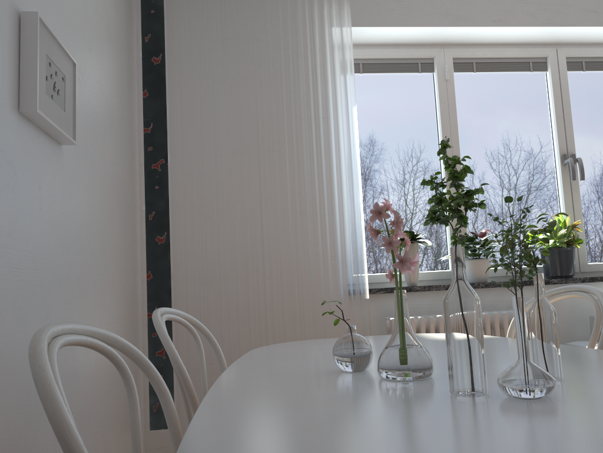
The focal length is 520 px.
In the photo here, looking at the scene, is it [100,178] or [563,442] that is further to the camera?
[100,178]

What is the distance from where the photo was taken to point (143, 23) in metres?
2.93

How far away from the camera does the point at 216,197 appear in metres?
2.77

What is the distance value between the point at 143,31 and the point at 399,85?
156 centimetres

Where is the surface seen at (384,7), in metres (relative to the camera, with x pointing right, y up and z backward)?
(0.49, 1.34, -3.06)

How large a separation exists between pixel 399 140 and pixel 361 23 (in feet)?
2.38

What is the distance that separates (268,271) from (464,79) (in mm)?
1788

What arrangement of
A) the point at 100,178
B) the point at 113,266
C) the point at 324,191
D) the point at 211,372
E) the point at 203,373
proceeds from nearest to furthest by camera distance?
1. the point at 203,373
2. the point at 100,178
3. the point at 113,266
4. the point at 211,372
5. the point at 324,191

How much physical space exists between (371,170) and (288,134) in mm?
647

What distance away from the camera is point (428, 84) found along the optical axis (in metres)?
3.31

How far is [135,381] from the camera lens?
8.34ft

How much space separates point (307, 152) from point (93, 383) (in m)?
1.58

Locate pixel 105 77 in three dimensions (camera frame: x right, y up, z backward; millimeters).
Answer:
(-831, 670, -2215)

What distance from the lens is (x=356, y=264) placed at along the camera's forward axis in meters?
2.81

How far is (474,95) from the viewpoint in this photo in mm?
3334

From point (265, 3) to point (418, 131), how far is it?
119 centimetres

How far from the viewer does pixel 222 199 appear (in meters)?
2.79

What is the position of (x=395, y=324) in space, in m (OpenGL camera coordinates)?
(0.18, -0.17, -1.01)

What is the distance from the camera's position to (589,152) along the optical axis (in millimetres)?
3368

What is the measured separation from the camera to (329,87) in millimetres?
2910

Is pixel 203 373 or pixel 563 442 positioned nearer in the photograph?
pixel 563 442

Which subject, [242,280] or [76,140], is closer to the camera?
[76,140]

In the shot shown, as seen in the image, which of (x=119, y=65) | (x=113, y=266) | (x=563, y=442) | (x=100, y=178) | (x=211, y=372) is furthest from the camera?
(x=211, y=372)
